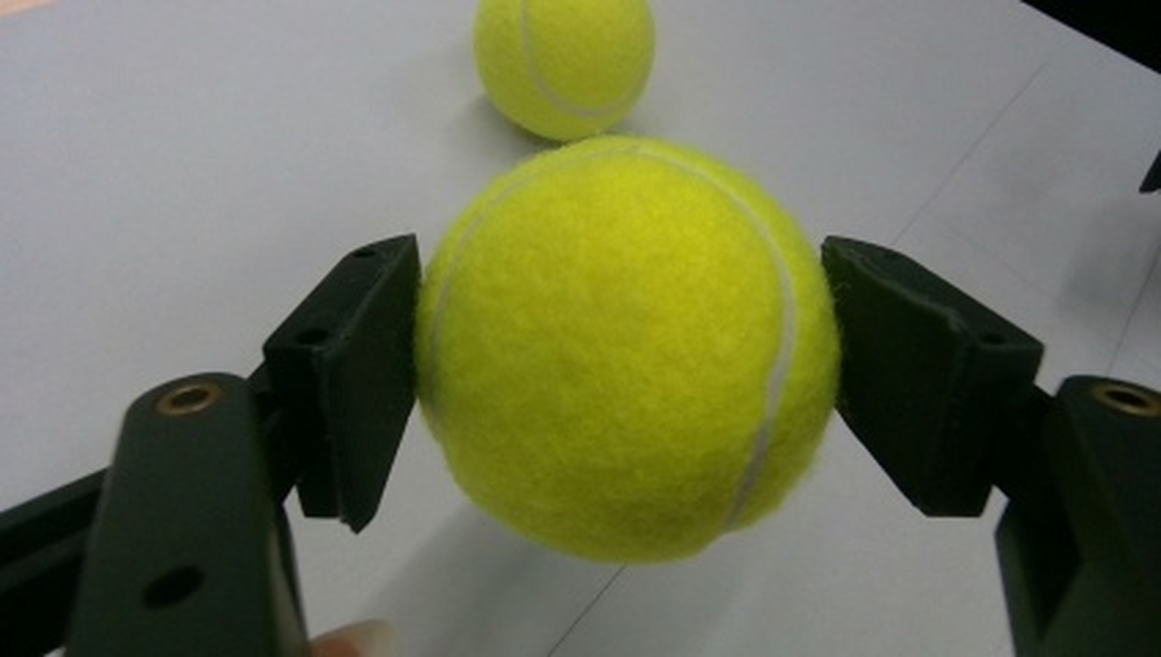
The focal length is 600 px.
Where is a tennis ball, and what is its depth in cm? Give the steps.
Position in the image: (562, 47)
Opposite edges: (480, 71), (647, 71)
Size in the image = 647 - 480 = 167 px
True size: about 5.9 cm
Depth = focal length * true size / size in the image = 600 * 5.9 / 167 = 21.2 cm
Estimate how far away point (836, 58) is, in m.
0.31
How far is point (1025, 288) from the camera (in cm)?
24.9
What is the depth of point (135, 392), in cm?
16.1
